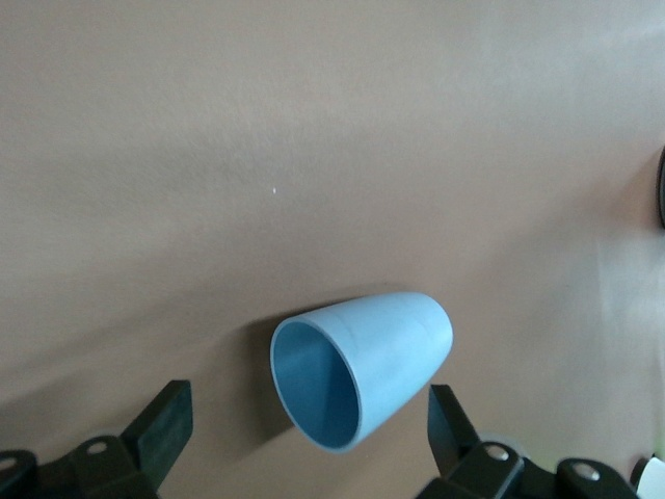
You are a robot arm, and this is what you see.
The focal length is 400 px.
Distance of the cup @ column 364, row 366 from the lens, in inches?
7.7 in
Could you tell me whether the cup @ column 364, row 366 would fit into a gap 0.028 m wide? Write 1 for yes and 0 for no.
0
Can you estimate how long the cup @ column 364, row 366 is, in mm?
112 mm
